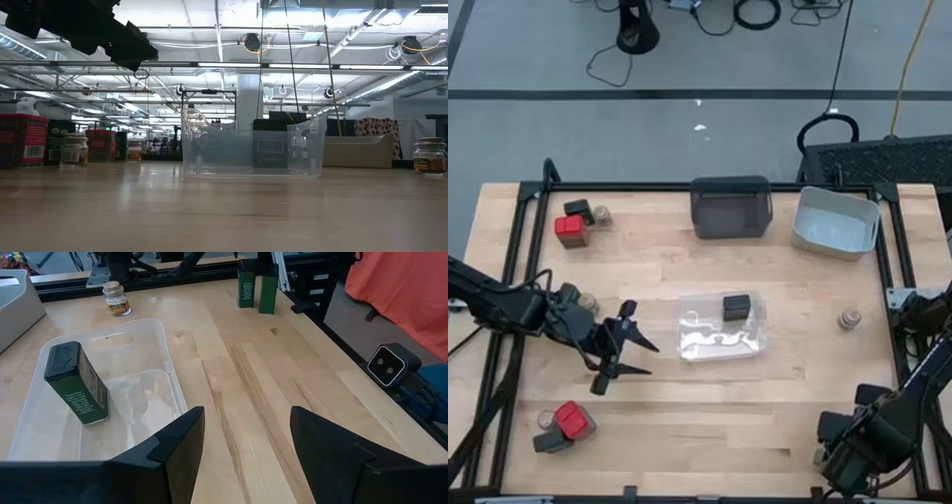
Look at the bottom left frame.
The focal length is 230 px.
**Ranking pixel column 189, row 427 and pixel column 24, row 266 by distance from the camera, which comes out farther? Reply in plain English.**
It's pixel column 24, row 266.

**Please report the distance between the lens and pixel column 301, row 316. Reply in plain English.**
About 18 in from the camera.

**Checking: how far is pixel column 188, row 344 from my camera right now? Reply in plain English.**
Close to 16 in.

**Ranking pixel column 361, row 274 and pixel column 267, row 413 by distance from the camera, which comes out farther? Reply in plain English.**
Pixel column 361, row 274, it's more distant.

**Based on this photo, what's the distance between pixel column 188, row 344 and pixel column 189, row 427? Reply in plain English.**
~13 in

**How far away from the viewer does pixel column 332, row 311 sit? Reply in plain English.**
Around 87 in.

